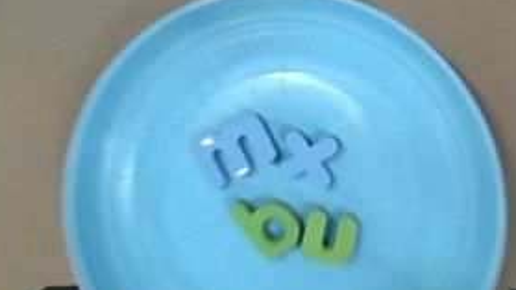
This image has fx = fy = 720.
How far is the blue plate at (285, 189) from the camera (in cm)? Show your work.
Physical span ≈ 20.1 cm
Edge pixels: (65, 209), (503, 209)
Span in the image = 503 - 65 = 438 px
Depth = focal length × physical span / span in the image = 720 × 20.1 / 438 = 33.0 cm
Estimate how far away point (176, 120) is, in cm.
34.6
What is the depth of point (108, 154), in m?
0.340
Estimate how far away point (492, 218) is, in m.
0.316
